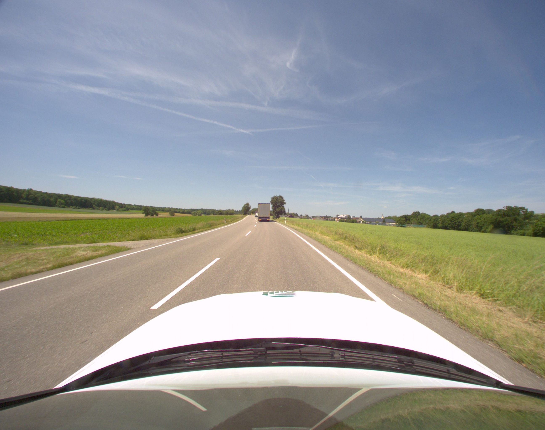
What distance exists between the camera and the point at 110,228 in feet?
93.3

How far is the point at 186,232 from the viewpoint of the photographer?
1950 centimetres

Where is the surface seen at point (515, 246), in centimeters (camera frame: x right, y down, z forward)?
(1865, 254, 1587)

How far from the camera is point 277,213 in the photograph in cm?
7793

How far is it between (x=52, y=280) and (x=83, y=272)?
25.7 inches

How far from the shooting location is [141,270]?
19.1 ft

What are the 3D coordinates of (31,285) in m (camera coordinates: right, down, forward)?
(-5.63, 1.62, 4.68)

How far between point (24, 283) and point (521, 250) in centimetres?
2334

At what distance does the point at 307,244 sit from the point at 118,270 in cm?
755

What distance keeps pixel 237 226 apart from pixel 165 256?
19349 millimetres

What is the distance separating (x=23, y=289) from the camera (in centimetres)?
441

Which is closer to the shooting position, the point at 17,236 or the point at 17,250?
the point at 17,250

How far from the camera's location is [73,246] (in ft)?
38.7

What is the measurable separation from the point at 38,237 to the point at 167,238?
12.7m

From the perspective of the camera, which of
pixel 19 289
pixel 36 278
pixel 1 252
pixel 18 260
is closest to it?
pixel 19 289

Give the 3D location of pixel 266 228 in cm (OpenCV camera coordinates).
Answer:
(-107, 164, 2278)

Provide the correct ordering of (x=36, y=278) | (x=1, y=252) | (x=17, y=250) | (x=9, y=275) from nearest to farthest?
1. (x=36, y=278)
2. (x=9, y=275)
3. (x=1, y=252)
4. (x=17, y=250)

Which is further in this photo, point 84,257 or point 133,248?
point 133,248

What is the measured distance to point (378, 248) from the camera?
9047 mm

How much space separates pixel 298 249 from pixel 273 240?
3544mm

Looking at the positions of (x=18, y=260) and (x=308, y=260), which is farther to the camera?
(x=18, y=260)

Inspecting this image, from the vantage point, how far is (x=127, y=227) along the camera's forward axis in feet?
107

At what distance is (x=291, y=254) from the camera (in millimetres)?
7795
